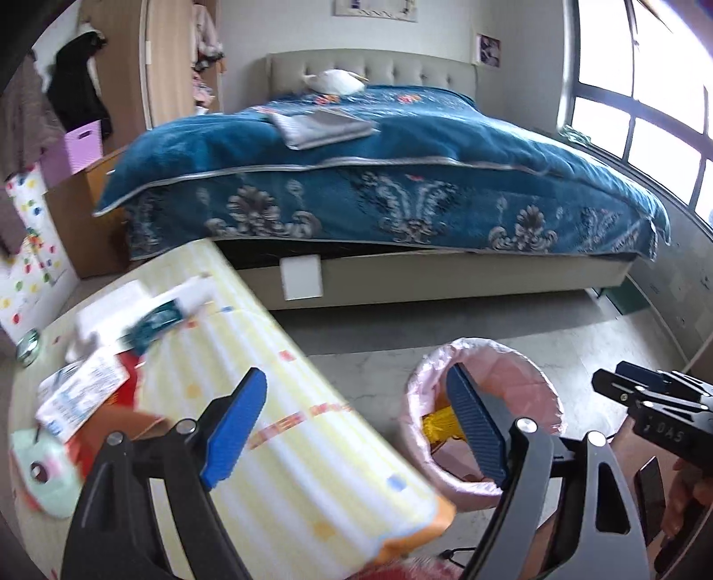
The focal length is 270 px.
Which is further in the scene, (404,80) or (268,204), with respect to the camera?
(404,80)

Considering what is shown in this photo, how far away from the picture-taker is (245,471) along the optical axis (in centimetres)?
15.4

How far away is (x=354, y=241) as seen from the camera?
536mm

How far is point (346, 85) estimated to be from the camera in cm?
146.1

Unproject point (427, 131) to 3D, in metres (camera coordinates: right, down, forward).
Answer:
(0.127, -0.298, 0.406)

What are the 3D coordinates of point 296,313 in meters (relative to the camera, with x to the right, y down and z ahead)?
(-0.187, 0.038, 0.848)

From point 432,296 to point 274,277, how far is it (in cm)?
40.4

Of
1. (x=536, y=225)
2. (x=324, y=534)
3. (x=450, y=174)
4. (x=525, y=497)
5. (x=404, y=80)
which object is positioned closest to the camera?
(x=525, y=497)

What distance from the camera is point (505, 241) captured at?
21.74 inches

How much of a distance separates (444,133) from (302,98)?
163.8 cm

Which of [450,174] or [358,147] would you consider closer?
[358,147]

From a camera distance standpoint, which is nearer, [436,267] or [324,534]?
[324,534]

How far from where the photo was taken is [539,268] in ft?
2.200

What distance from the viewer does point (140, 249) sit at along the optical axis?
0.467m

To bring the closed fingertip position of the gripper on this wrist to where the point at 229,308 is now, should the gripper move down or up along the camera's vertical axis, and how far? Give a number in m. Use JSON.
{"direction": "up", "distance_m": 0.027}

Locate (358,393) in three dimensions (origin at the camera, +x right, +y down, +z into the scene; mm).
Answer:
(7, 228, 655)

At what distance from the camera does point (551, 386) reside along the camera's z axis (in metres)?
0.355

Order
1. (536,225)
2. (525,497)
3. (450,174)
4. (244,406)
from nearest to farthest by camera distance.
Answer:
1. (525,497)
2. (244,406)
3. (450,174)
4. (536,225)

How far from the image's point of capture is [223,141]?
0.364 metres

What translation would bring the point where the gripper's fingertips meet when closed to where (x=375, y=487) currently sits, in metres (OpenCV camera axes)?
(0.014, 0.093, 0.027)

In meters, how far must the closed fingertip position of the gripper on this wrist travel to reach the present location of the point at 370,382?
0.575

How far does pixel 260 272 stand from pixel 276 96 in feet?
6.463

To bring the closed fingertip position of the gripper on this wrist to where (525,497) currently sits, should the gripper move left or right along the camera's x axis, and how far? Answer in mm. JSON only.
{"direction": "right", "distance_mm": 39}

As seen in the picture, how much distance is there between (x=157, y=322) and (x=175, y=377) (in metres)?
0.064

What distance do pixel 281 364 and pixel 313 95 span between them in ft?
6.375

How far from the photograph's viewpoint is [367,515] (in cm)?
13.8

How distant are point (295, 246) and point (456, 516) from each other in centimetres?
67.3
